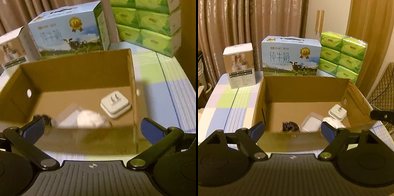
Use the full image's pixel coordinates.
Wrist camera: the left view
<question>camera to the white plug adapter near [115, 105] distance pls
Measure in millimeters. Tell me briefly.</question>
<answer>The white plug adapter near [115, 105] is at a depth of 361 millimeters.</answer>
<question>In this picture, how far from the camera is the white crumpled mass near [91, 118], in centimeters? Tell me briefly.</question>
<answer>The estimated depth of the white crumpled mass near [91, 118] from the camera is 32.7 centimeters.</answer>
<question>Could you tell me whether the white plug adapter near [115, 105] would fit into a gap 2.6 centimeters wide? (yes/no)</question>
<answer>No</answer>
